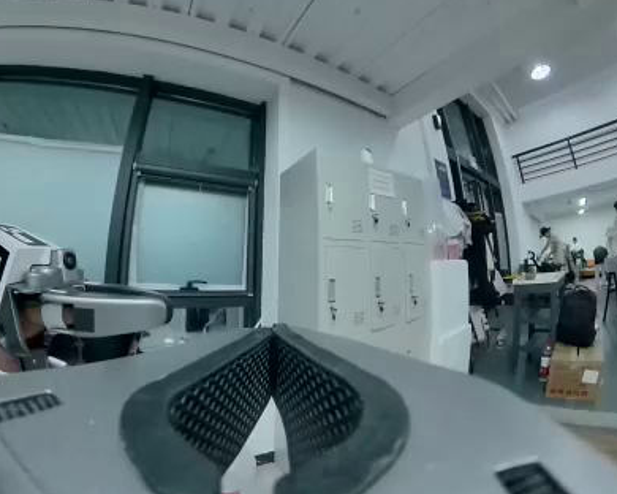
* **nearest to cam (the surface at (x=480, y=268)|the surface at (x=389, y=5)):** the surface at (x=389, y=5)
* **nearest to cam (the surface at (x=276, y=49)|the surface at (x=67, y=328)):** the surface at (x=67, y=328)
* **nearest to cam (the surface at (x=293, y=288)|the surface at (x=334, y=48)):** the surface at (x=293, y=288)
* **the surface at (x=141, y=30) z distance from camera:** 91 cm
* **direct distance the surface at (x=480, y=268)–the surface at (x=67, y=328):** 277 cm
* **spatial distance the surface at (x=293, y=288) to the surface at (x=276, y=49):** 168 cm
